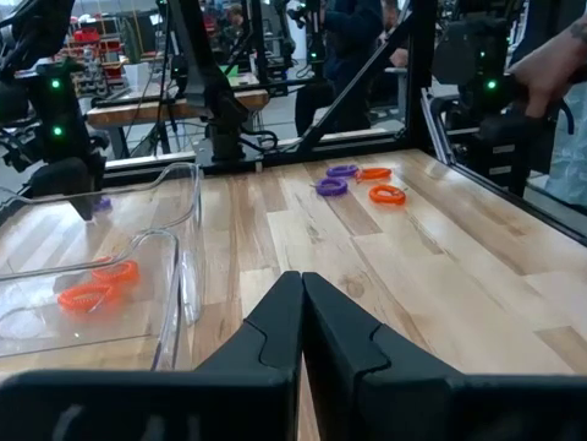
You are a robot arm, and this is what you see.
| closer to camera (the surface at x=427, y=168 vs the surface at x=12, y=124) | surface at x=12, y=124 |
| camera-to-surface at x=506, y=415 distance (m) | 0.037 |
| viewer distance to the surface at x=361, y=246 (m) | 0.455 |
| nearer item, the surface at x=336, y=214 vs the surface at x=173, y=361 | surface at x=173, y=361 |
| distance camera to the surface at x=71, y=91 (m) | 0.505 |
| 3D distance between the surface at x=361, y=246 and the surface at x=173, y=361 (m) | 0.242 |
